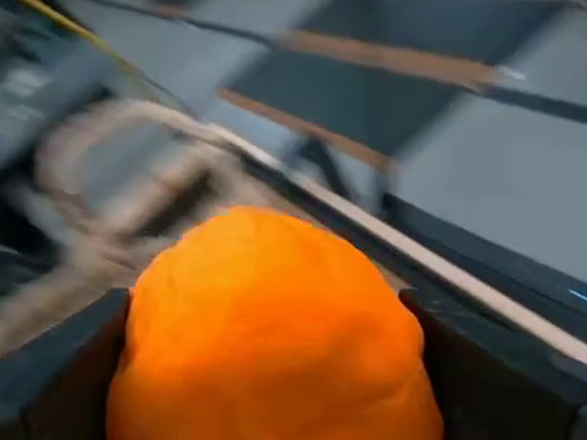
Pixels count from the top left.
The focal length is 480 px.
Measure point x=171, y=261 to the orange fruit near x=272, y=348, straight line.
29 mm.
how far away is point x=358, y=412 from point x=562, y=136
1723 mm.
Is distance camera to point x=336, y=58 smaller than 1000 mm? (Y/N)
N.
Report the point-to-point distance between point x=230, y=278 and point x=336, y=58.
2485 mm.
